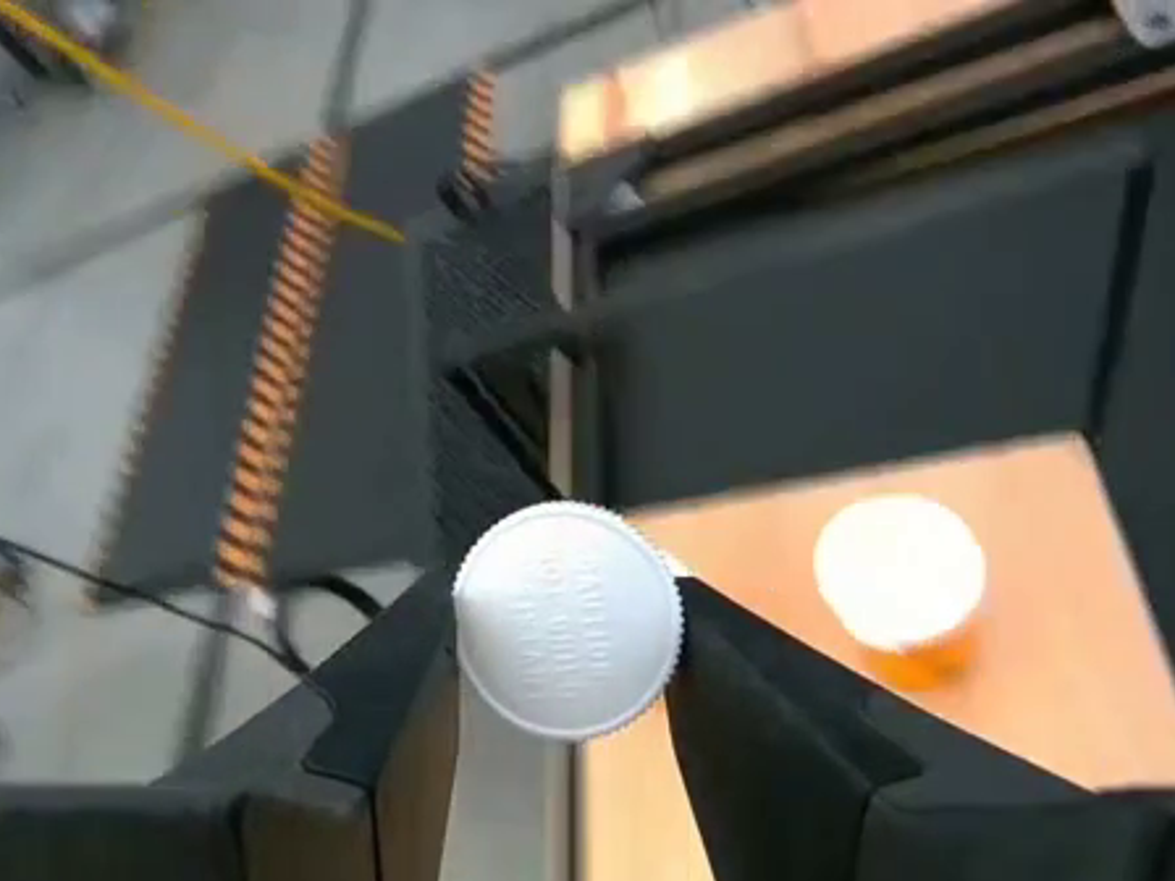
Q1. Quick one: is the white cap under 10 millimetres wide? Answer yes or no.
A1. no

